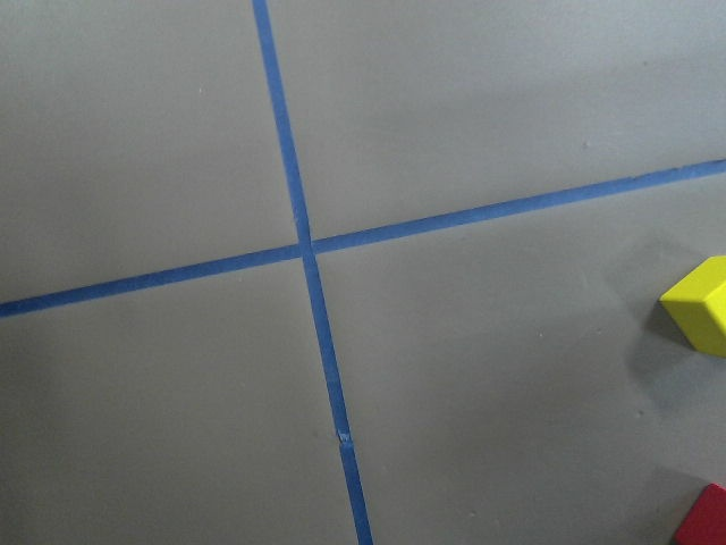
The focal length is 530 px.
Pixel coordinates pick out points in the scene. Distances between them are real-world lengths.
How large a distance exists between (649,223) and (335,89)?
239 mm

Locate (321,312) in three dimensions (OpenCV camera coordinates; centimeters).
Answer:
(-2.9, 2.6, 36.6)

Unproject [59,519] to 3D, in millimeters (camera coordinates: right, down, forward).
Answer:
(-209, 168, 362)

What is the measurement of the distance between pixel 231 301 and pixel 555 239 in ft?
0.751

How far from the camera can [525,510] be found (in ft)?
1.202

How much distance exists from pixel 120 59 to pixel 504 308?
317 mm

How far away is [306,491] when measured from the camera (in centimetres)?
36.4

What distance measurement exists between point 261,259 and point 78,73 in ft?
0.592

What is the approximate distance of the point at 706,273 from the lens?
1.152 feet

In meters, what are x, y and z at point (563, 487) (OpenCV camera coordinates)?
(0.139, 0.148, 0.367)

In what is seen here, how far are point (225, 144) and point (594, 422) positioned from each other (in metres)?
0.321

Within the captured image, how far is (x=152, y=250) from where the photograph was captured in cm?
36.4

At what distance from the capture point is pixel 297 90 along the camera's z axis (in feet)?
1.201

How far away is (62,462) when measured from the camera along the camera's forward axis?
362mm

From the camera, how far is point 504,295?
368mm

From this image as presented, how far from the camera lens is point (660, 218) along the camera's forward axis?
0.369m

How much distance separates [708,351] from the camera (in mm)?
358

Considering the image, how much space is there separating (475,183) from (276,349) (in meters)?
0.180
